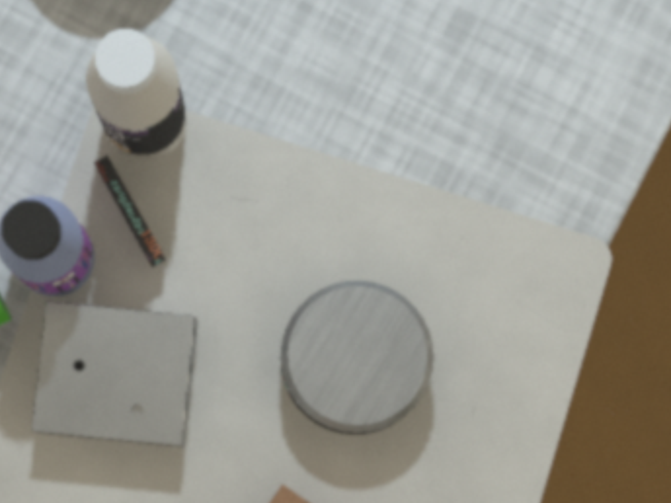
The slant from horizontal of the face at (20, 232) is 0 degrees.
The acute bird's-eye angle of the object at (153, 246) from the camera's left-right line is 60 degrees.
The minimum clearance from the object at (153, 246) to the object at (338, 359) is 81 mm.
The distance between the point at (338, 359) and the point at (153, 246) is 123 mm.
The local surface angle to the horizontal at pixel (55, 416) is 0 degrees.
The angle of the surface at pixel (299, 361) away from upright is 89 degrees.
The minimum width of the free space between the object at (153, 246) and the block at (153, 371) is 28 mm.
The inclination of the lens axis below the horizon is 80 degrees.
